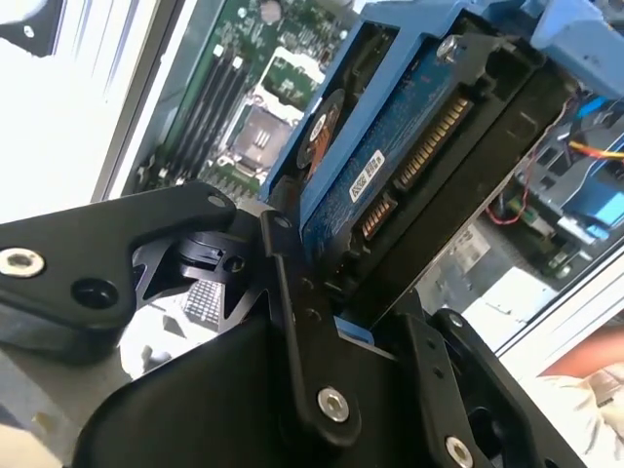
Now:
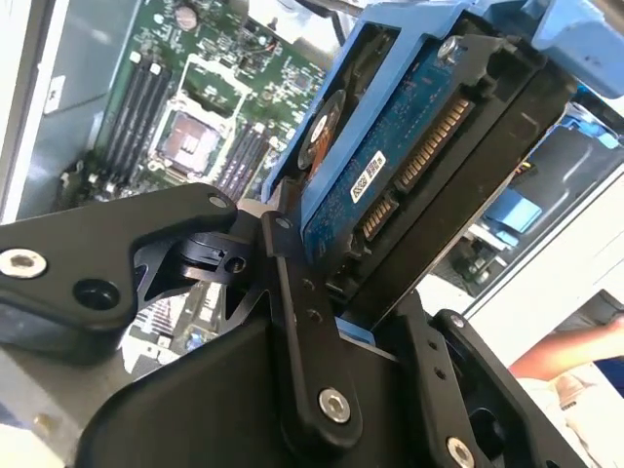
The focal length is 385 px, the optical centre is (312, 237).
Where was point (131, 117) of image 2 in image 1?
[205, 111]
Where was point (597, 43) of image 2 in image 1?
moved
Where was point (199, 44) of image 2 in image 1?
[280, 38]
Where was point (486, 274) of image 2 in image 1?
[567, 269]
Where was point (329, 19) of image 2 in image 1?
hidden
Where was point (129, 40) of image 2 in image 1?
[211, 34]
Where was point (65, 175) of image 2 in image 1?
[141, 169]
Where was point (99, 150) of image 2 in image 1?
[170, 145]
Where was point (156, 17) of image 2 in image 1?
[240, 10]
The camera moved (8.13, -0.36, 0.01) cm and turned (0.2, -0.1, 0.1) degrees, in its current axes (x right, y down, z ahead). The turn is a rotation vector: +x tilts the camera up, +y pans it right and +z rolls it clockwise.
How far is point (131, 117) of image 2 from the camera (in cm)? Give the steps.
Match in image 1: (205, 111)
Lens distortion: small
Without the rotation = (205, 111) rotated by (-0.2, 0.1, -0.1) degrees = (206, 113)
Shift in x = 206 - 131 = 75 px
Pixels from centre = 206 - 312 = -106 px
Depth = (focal length * move right - pixels from centre * move ahead) / shift = (385 * 8.13 - (-106) * 0.01) / 75 = (3130.05 - (-1.06)) / 75 = 3131.11 / 75 = 41.7 cm
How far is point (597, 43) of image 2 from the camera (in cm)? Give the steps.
Match in image 1: it moved, so can't triangulate
Depth by eye: about 7.0 cm
